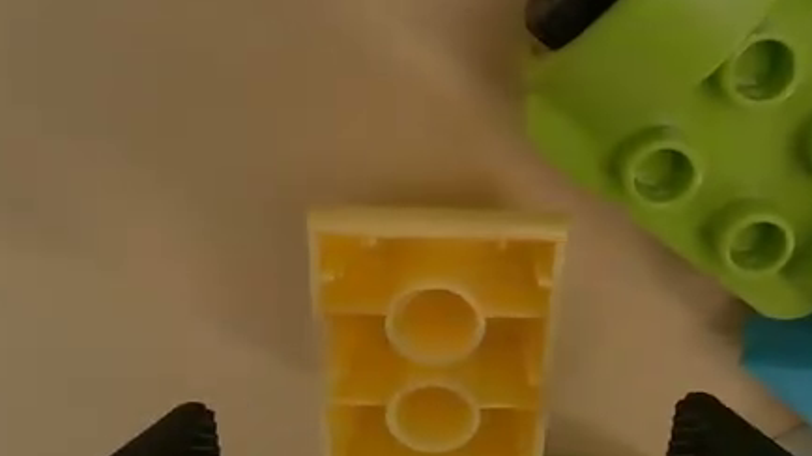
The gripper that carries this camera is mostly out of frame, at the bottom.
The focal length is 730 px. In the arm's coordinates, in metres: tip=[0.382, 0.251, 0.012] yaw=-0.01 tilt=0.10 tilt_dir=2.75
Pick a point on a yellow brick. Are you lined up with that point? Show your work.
Yellow brick: at (435, 361)
Spot straight below the gripper: (451, 397)
Offset right in the image ≈ -0.003 m
Offset up in the image ≈ 0.006 m
Image right, in the arm's axes = (cos(yaw), sin(yaw)) = (cos(-0.01), sin(-0.01)) = (1.000, -0.010)
Image up, in the arm's axes = (-sin(yaw), cos(yaw)) = (0.010, 1.000)
Move = offset right · image right + offset up · image up = -0.003 · (1.000, -0.010) + 0.006 · (0.010, 1.000) = (-0.003, 0.006) m
New position = tip + move = (0.382, 0.251) + (-0.003, 0.006) = (0.379, 0.257) m
Length of the move = √((-0.003)² + 0.006²) = 0.007 m
Lined up (within 0.02 m)? 0.007 < 0.02, so yes
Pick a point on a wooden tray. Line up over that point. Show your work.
Wooden tray: at (72, 94)
Spot straight below the gripper: (451, 397)
Offset right in the image ≈ -0.059 m
Offset up in the image ≈ 0.037 m
Image right, in the arm's axes = (cos(yaw), sin(yaw)) = (cos(-0.01), sin(-0.01)) = (1.000, -0.010)
Image up, in the arm's axes = (-sin(yaw), cos(yaw)) = (0.010, 1.000)
Move = offset right · image right + offset up · image up = -0.059 · (1.000, -0.010) + 0.037 · (0.010, 1.000) = (-0.059, 0.038) m
New position = tip + move = (0.382, 0.251) + (-0.059, 0.038) = (0.323, 0.289) m
Length of the move = √((-0.059)² + 0.038²) = 0.070 m
Lined up to begin with (within 0.02 m)? 0.070 ≥ 0.02, so no
